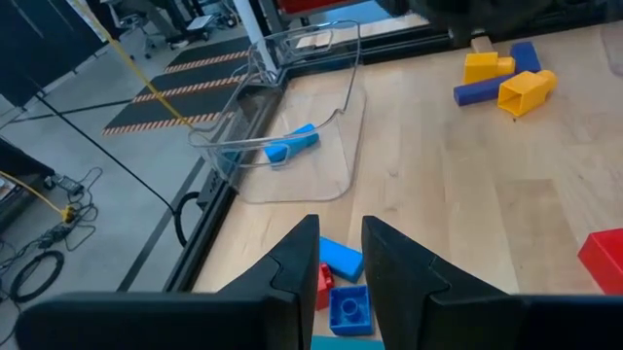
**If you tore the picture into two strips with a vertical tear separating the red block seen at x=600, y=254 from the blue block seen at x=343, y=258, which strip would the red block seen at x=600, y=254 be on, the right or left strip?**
Right.

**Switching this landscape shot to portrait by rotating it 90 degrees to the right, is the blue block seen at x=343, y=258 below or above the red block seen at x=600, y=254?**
Above.

